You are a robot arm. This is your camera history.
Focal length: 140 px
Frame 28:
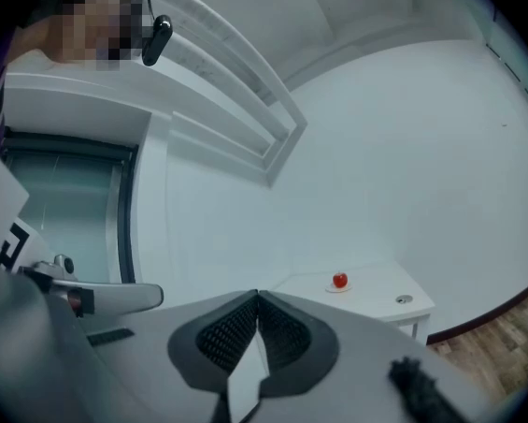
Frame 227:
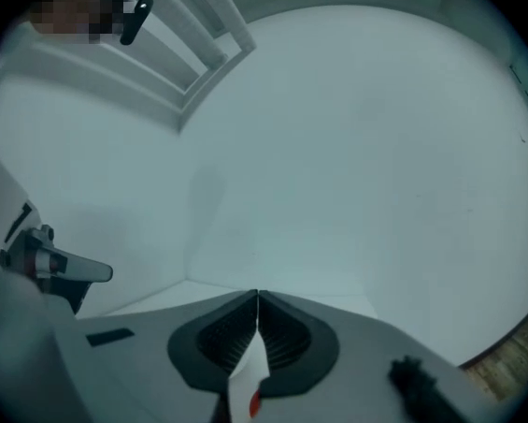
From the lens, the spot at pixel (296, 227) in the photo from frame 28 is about 44.3 inches away.
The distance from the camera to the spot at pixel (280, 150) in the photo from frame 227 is 18.8 inches.
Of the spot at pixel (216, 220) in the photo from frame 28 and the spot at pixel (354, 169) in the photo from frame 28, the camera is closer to the spot at pixel (216, 220) in the photo from frame 28.
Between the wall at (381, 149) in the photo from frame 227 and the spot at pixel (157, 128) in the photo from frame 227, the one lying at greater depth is the spot at pixel (157, 128) in the photo from frame 227.
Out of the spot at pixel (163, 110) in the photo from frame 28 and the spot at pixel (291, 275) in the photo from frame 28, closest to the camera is the spot at pixel (163, 110) in the photo from frame 28.
